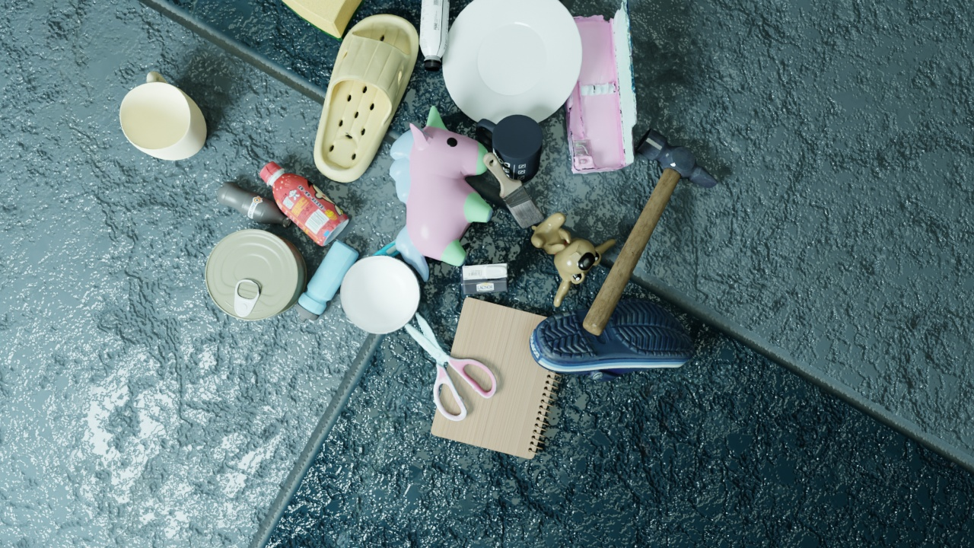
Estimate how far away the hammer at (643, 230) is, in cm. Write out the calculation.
Edge pixels: (704, 169), (583, 326)
True size across the line of sight ≈ 28.5 cm
Size in the image = √((704 - 583)² + (326 - 169)²) = 198 px
Focal length ≈ 700 px
Distance from the camera = focal length × true size / size in the image = 700 × 28.5 / 198 = 100.8 cm
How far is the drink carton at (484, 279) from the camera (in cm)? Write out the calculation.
Edge pixels: (461, 281), (507, 278)
True size across the line of sight ≈ 6.5 cm
Size in the image = √((507 - 461)² + (281 - 278)²) = 46 px
Distance from the camera = focal length × true size / size in the image = 700 × 6.5 / 46 = 98.9 cm
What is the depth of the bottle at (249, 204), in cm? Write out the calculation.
Edge pixels: (218, 189), (290, 223)
True size across the line of sight ≈ 11.7 cm
Size in the image = √((290 - 218)² + (223 - 189)²) = 80 px
Distance from the camera = focal length × true size / size in the image = 700 × 11.7 / 80 = 102.4 cm
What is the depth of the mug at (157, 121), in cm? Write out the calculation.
Edge pixels: (127, 93), (198, 151)
True size across the line of sight ≈ 13.0 cm
Size in the image = √((198 - 127)² + (151 - 93)²) = 92 px
Distance from the camera = focal length × true size / size in the image = 700 × 13.0 / 92 = 98.9 cm
